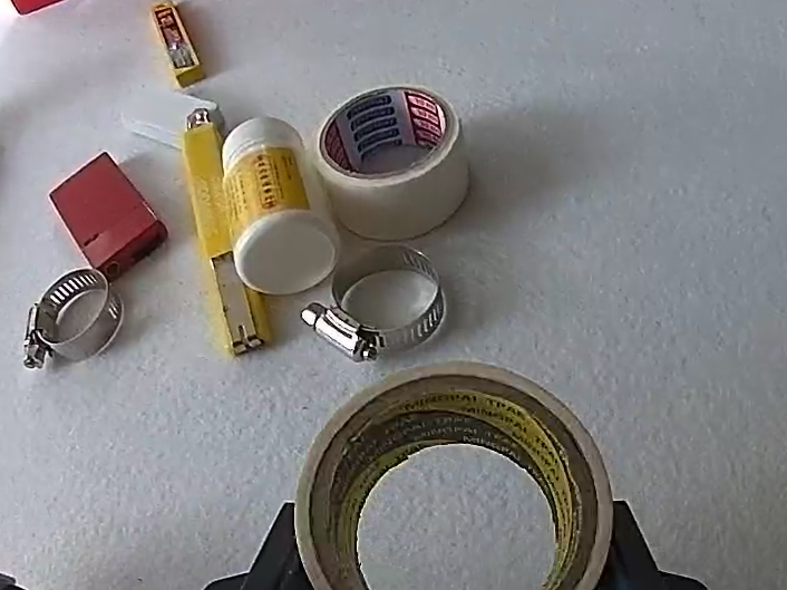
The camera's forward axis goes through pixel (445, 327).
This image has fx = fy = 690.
Query: how far is the white bottle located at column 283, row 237 from the camera along each axis (x right, y down, z forward)? give three numbers in millimetres.
Result: [-54, -33, 208]
Query: Give the position of the small tape roll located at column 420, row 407 in the camera frame (x right, y down, z forward), in millimetres.
Result: [-6, 11, 115]
